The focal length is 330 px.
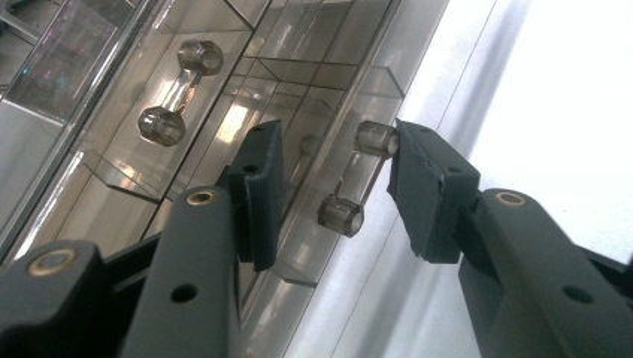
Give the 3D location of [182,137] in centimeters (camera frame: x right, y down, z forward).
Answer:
(-4.1, -1.3, 9.8)

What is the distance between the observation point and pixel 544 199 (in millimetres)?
113

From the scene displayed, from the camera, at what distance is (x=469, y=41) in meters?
0.15

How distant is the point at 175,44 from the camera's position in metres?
0.10

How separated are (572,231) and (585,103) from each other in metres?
0.05

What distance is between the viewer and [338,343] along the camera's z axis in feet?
0.43

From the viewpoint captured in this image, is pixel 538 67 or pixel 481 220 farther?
pixel 538 67

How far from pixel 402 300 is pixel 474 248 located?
0.191 feet

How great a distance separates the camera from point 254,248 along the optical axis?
0.284 feet

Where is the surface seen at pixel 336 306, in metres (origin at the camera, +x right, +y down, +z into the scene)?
(0.009, 0.055, 0.138)

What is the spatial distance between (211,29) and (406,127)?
0.07 metres

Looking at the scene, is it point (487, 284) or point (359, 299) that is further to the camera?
point (359, 299)

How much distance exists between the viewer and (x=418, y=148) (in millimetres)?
95

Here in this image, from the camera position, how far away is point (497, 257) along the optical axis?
66mm

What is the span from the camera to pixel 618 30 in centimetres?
11.9

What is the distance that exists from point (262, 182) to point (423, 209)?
0.147ft

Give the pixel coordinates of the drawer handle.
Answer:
(357,178)

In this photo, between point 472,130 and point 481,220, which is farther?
point 472,130
